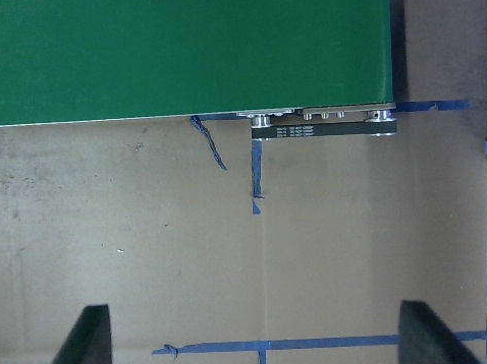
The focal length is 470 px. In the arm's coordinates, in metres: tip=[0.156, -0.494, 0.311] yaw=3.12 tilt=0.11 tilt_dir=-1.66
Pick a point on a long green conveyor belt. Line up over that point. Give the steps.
Long green conveyor belt: at (218, 21)
Spot straight below the gripper: (228, 199)
Gap right in the picture ≈ -0.007 m
Gap up in the picture ≈ 0.159 m
Picture right, in the arm's axes = (cos(yaw), sin(yaw)) = (cos(3.12), sin(3.12)) = (-1.000, 0.022)
Picture up, in the arm's axes = (-sin(yaw), cos(yaw)) = (-0.022, -1.000)
Move = gap right · picture right + gap up · picture up = -0.007 · (-1.000, 0.022) + 0.159 · (-0.022, -1.000) = (0.004, -0.159) m
Target = tip + move = (0.156, -0.494) + (0.004, -0.159) = (0.160, -0.653) m
Distance to move = √(0.004² + (-0.159)²) = 0.159 m
Lined up to begin with (within 0.02 m)? 0.159 ≥ 0.02, so no
